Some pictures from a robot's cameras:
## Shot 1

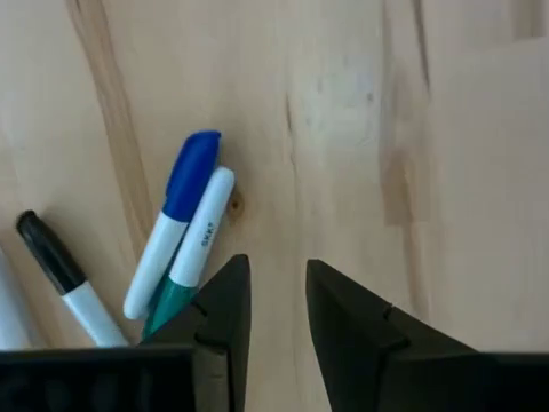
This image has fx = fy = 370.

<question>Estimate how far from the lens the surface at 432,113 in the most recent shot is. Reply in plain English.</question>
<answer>13.9 centimetres from the camera.</answer>
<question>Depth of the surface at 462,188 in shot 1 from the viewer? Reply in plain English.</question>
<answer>14.5 centimetres, roughly.</answer>
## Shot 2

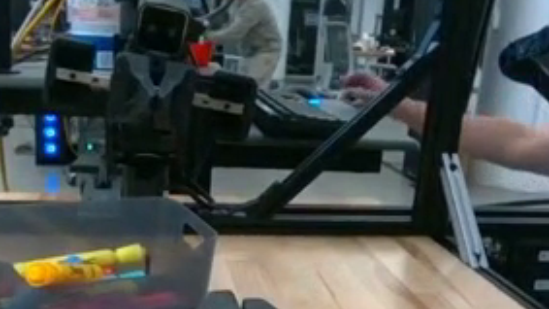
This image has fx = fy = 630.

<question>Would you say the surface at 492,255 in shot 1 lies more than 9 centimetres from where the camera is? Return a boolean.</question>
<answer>True</answer>
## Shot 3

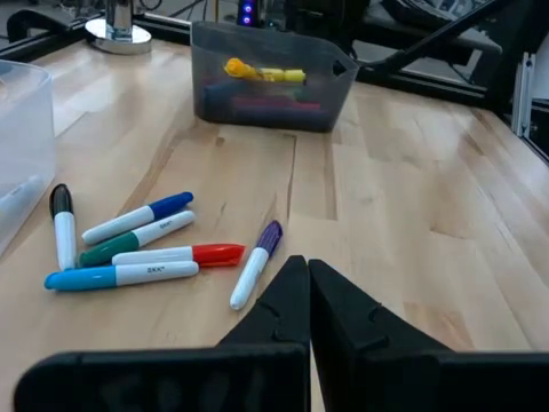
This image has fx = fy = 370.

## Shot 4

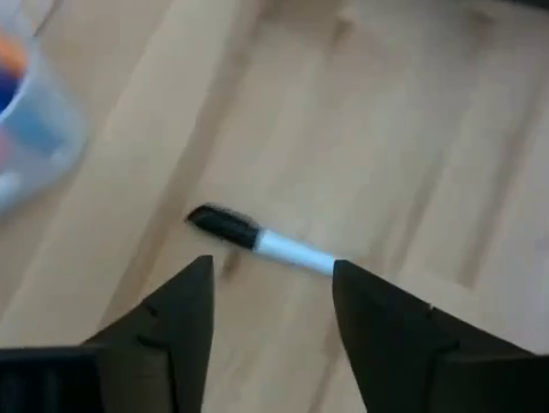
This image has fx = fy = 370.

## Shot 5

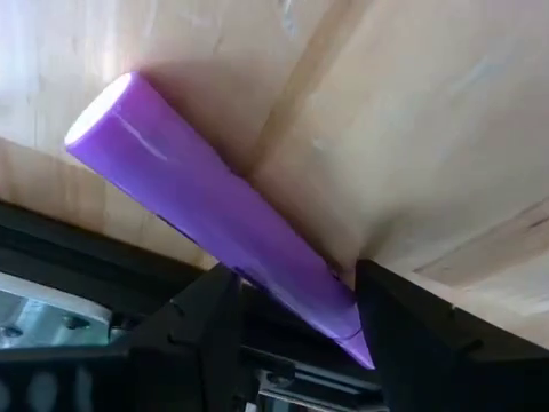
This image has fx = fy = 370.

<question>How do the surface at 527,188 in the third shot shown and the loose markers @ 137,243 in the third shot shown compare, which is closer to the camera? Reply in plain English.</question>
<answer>The loose markers @ 137,243 in the third shot shown is closest.</answer>
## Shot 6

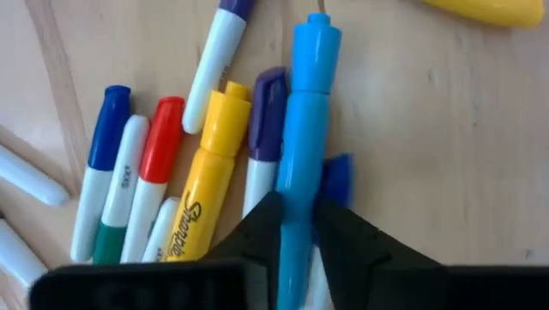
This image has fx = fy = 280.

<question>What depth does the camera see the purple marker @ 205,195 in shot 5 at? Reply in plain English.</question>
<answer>The depth is 7.5 centimetres.</answer>
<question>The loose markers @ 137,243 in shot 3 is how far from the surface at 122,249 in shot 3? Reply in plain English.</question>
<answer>The distance is about 1.1 centimetres.</answer>
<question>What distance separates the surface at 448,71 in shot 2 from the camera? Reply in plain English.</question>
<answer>Roughly 78.3 centimetres from the viewpoint.</answer>
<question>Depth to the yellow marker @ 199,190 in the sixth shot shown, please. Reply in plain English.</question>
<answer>Looks like 10.8 centimetres.</answer>
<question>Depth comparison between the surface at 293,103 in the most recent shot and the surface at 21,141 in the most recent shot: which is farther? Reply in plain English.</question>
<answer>I think the surface at 21,141 in the most recent shot.</answer>
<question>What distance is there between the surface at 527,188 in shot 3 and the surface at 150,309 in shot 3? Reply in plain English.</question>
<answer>It's about 50.0 centimetres.</answer>
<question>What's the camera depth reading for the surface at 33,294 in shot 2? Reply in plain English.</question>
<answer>The camera is 44.9 centimetres from the surface at 33,294 in shot 2.</answer>
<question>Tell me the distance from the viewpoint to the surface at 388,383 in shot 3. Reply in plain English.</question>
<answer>It's about 5.0 centimetres away.</answer>
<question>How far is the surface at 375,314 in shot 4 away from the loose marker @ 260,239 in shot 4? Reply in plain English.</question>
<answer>I get 11.3 centimetres.</answer>
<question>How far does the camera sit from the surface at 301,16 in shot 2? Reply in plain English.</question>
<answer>467.7 centimetres from the camera.</answer>
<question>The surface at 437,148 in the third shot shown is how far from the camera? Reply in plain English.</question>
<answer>It's about 53.5 centimetres away.</answer>
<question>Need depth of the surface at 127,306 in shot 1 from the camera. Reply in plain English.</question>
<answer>15.0 centimetres, roughly.</answer>
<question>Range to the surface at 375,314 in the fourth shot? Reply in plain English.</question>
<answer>About 8.1 centimetres.</answer>
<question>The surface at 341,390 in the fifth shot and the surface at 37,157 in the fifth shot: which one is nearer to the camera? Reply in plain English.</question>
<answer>The surface at 37,157 in the fifth shot is closer.</answer>
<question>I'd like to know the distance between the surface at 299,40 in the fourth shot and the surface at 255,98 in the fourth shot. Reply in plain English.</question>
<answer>It's about 4.1 centimetres.</answer>
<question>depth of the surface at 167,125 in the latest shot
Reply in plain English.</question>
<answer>Close to 11.4 centimetres.</answer>
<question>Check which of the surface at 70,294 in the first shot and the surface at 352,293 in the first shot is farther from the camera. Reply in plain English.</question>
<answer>That's the surface at 70,294 in the first shot.</answer>
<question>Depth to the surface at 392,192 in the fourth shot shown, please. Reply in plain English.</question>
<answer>I'd estimate 20.4 centimetres.</answer>
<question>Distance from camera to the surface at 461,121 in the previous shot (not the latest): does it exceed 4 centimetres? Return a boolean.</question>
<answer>True</answer>
